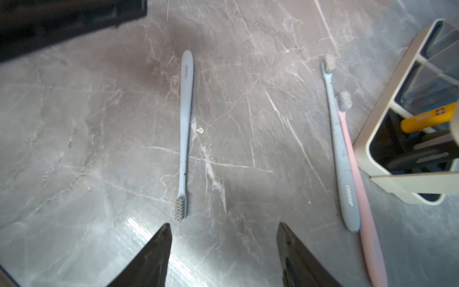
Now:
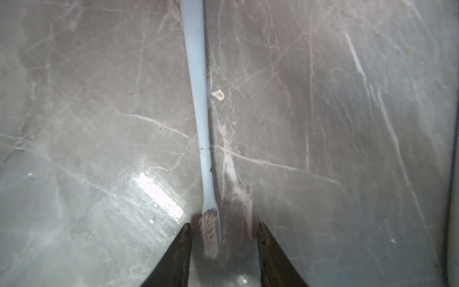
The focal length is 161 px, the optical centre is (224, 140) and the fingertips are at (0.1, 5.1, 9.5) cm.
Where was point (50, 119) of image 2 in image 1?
[102, 154]
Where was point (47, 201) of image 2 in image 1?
[99, 204]
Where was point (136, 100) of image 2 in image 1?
[153, 138]
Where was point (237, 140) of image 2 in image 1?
[213, 154]
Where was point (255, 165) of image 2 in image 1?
[224, 167]
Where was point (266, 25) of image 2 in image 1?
[223, 91]
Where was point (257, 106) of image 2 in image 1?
[222, 134]
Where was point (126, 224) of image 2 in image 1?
[148, 213]
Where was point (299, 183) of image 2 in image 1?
[251, 174]
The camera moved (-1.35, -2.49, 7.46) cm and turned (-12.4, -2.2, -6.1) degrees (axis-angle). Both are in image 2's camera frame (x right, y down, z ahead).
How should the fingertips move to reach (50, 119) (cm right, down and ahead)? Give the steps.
In image 1: (102, 154)
Lens distortion: small
Without the rotation = (102, 154) rotated by (12.4, 2.2, 6.1) degrees = (111, 107)
Disparity in x = 111 - 50 = 61 px
Pixels from centre = 111 - 224 = -113 px
Depth = (focal length * move right - pixels from centre * move ahead) / disparity = (161 * (-1.35) - (-113) * 7.46) / 61 = (-217.35 - (-842.98)) / 61 = 625.63 / 61 = 10.3 cm
Right of the camera ≈ -11.2 cm
Down from the camera ≈ -1.2 cm
Offset = (right, down, depth) - fingertips = (-11.2, -1.2, 10.3) - (0.1, 5.1, 9.5) = (-11.3, -6.3, 0.8) cm
Between the fingers? no
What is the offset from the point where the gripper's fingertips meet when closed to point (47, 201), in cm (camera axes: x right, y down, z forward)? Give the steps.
In image 1: (99, 204)
Lens distortion: small
Without the rotation = (99, 204) rotated by (12.4, 2.2, 6.1) degrees = (111, 153)
Disparity in x = 111 - 47 = 64 px
Pixels from centre = 111 - 224 = -113 px
Depth = (focal length * move right - pixels from centre * move ahead) / disparity = (161 * (-1.35) - (-113) * 7.46) / 64 = (-217.35 - (-842.98)) / 64 = 625.63 / 64 = 9.8 cm
Right of the camera ≈ -10.7 cm
Down from the camera ≈ 3.5 cm
Offset = (right, down, depth) - fingertips = (-10.7, 3.5, 9.8) - (0.1, 5.1, 9.5) = (-10.8, -1.6, 0.3) cm
Between the fingers? no
